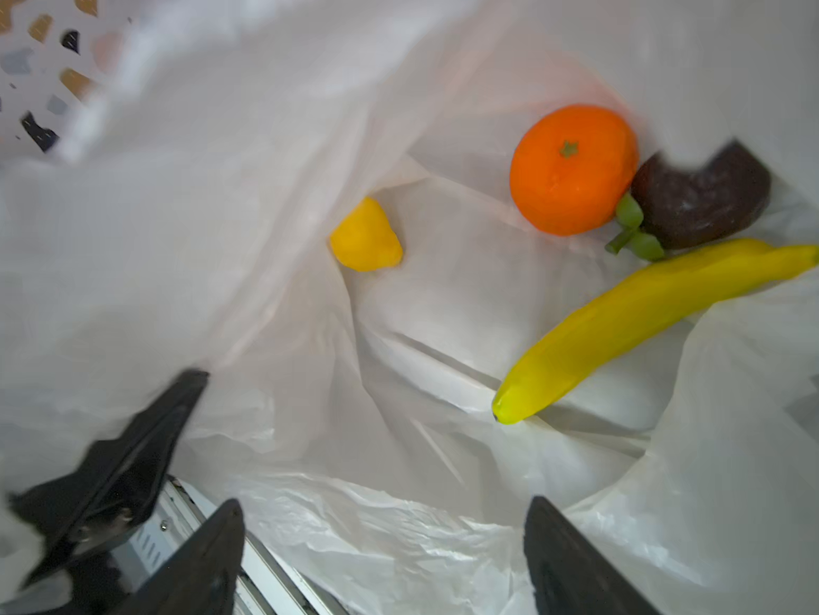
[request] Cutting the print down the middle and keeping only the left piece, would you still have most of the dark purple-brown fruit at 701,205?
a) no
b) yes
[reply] a)
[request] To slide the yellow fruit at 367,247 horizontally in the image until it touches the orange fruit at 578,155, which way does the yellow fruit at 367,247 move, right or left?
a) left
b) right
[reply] b)
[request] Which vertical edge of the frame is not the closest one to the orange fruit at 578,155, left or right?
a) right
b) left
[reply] b)
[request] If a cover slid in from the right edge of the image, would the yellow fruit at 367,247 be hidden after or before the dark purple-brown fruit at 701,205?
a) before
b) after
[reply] b)
